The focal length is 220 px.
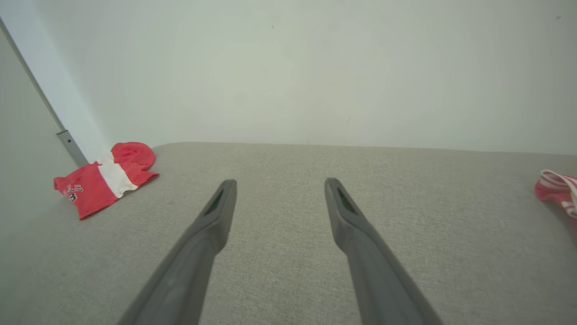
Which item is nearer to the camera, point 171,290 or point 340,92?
point 171,290

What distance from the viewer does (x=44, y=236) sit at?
0.340 meters

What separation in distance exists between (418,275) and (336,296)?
7.7 cm

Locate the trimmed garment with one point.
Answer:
(554, 190)

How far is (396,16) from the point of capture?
17.90 inches

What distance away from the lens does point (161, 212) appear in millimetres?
328

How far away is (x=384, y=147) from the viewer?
1.388 ft

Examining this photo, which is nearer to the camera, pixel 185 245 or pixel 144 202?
pixel 185 245

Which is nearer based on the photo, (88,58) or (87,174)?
(87,174)

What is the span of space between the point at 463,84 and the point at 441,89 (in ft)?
0.138

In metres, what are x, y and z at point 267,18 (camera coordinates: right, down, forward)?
(-0.054, -0.400, 0.541)

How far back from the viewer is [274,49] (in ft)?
1.885

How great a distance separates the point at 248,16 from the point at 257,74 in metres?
0.139

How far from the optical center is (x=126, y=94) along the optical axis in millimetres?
844

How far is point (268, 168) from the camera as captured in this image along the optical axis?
39.8 centimetres

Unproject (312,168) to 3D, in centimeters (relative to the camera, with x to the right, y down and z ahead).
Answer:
(3.9, -1.9, 37.7)

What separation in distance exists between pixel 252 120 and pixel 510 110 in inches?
25.73

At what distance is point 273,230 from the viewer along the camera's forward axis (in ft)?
0.879
